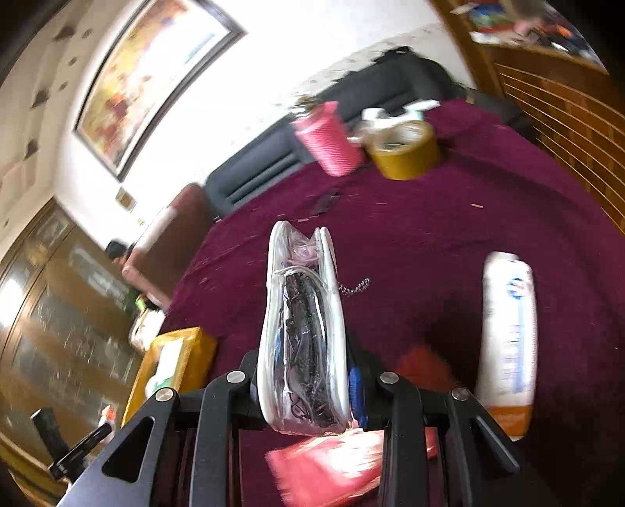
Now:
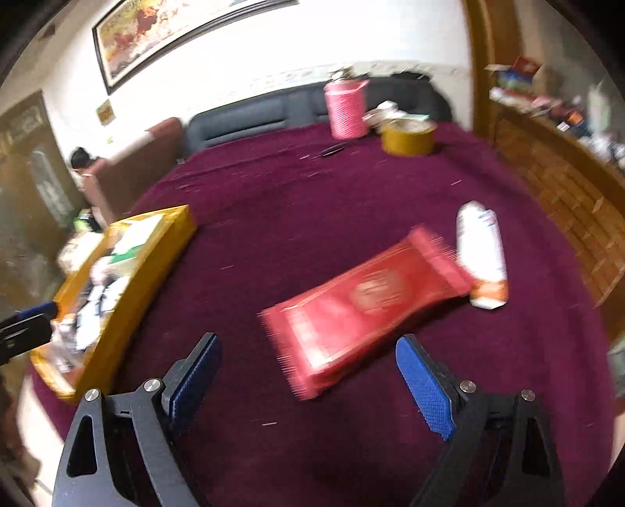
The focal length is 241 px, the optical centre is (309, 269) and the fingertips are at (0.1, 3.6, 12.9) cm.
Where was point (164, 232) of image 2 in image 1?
[186, 362]
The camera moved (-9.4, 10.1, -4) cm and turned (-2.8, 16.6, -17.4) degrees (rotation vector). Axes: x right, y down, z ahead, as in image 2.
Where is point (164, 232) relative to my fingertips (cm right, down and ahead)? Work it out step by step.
In image 1: (186, 362)
Lens distortion: too large to triangulate
Depth by eye ≈ 27.8 cm
Right of the camera ≈ -19.5 cm
Down from the camera ≈ -4.9 cm
From the fingertips = (right, down, depth) - fingertips = (-19.5, -4.9, 27.8) - (0.1, 3.6, 12.9) = (-19.6, -8.5, 14.9) cm
Between the fingers? no
